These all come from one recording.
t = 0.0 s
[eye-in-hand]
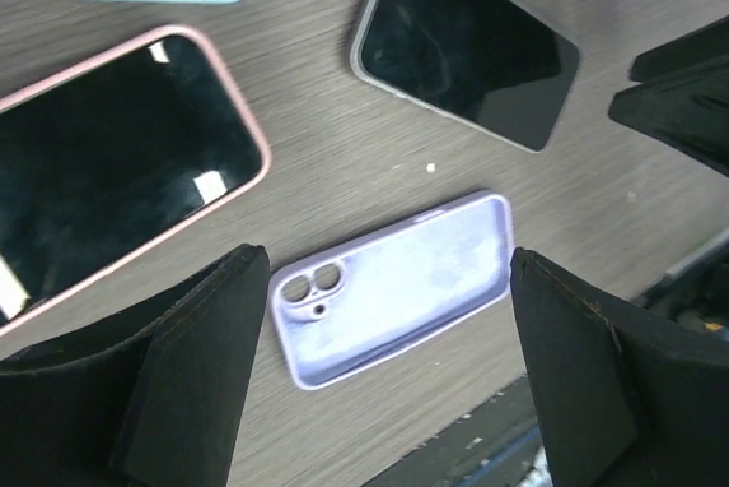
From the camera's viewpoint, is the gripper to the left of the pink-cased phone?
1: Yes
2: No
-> 2: No
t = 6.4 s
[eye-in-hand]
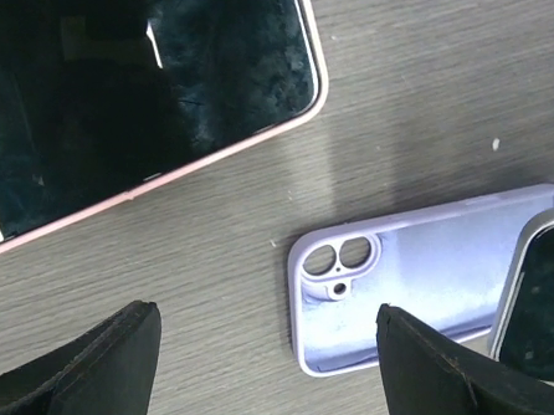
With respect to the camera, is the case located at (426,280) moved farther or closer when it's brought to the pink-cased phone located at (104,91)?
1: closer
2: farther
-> 1: closer
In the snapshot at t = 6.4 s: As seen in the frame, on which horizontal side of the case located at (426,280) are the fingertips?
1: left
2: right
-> 1: left
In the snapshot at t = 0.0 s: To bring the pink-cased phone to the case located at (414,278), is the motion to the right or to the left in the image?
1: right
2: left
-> 1: right
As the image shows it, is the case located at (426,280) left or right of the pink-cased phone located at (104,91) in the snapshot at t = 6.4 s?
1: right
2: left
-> 1: right
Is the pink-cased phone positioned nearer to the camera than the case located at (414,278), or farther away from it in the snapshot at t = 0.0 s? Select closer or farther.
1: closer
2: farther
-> 1: closer
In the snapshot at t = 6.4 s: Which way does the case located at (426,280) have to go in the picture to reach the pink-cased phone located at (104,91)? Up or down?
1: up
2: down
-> 1: up
